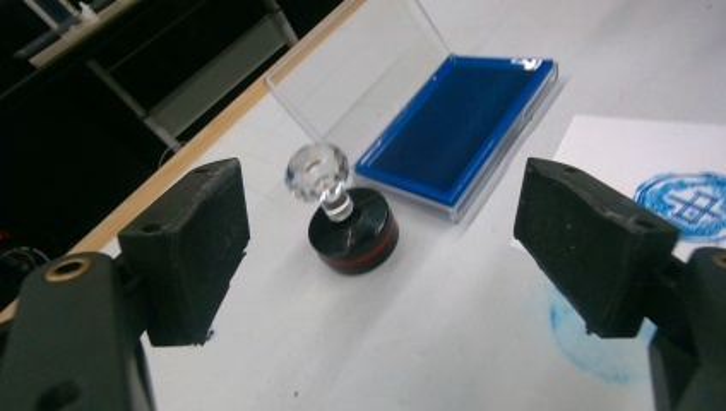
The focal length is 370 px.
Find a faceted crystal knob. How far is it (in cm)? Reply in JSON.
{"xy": [315, 175], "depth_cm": 18.7}
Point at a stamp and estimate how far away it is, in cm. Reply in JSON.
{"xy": [684, 197], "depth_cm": 17.7}
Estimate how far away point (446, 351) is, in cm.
17.7
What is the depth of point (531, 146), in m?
0.233
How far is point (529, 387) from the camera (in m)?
0.155
